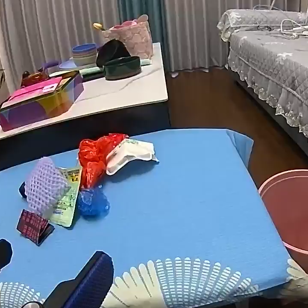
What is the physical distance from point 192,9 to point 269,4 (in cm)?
74.2

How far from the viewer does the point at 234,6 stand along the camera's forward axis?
2117 mm

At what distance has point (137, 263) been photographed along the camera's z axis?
384 millimetres

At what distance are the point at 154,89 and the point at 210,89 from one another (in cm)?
128.3

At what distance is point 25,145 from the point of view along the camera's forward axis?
720 millimetres

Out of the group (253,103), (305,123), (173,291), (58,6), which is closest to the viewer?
(173,291)

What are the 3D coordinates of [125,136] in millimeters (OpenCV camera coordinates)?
(-75, -45, 682)

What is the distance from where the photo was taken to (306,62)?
86.8cm

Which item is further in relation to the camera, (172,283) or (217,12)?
(217,12)

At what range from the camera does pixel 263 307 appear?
20.86 inches

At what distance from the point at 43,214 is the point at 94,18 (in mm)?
2187

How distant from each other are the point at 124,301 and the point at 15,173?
21.55 inches

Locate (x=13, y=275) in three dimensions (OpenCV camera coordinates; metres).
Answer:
(-0.274, 0.208, 0.399)

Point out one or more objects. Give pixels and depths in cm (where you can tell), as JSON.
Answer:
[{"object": "white coffee table", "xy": [117, 93], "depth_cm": 78.7}, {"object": "red plastic bag", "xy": [95, 157], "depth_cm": 56.5}, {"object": "blue-covered table", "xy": [176, 209], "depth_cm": 46.8}, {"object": "dark red box", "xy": [33, 225], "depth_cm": 47.4}, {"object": "white wrapper", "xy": [130, 157], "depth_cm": 56.6}, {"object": "purple foam net", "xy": [46, 185]}]

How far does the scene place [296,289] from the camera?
310 millimetres

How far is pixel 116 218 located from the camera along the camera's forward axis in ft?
1.575

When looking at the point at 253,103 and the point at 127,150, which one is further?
the point at 253,103

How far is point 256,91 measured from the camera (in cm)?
137.9
